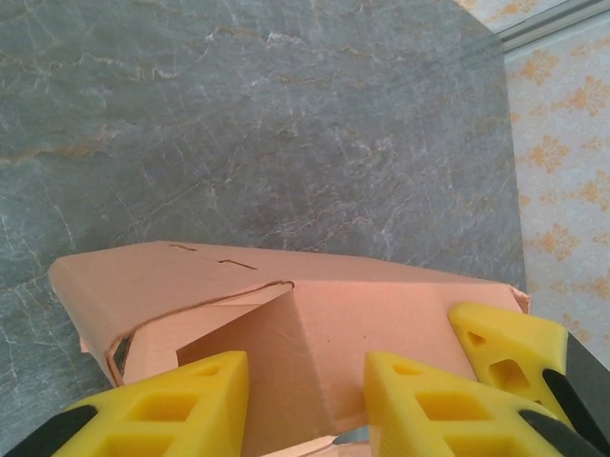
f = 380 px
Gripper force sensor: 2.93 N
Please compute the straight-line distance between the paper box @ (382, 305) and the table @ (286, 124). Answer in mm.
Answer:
They're about 185 millimeters apart.
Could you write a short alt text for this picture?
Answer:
Yellow gripper fingers reach toward an open cardboard box on a dark, marble-patterned surface.
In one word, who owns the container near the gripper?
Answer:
Unknown
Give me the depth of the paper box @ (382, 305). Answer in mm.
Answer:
Depth: 117 millimeters.
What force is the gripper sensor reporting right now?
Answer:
2.93 N
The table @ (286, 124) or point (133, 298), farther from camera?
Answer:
The table @ (286, 124) sits farther back.
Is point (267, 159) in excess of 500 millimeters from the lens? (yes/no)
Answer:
no
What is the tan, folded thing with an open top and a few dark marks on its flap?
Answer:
It looks like an open cardboard box.
